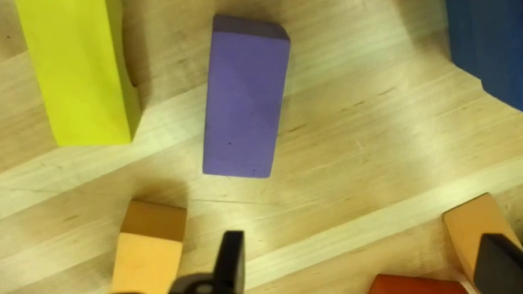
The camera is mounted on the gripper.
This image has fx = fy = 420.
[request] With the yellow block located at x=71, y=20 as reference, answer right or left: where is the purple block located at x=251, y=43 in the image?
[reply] Right
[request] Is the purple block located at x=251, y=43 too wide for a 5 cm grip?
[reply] No
